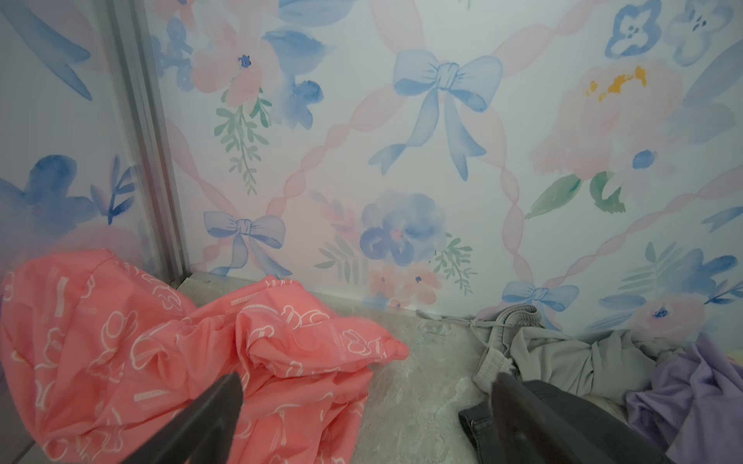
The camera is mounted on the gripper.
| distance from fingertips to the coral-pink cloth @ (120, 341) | 33.2cm |
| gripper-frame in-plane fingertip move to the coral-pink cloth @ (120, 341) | left 26.5cm, then down 13.4cm |
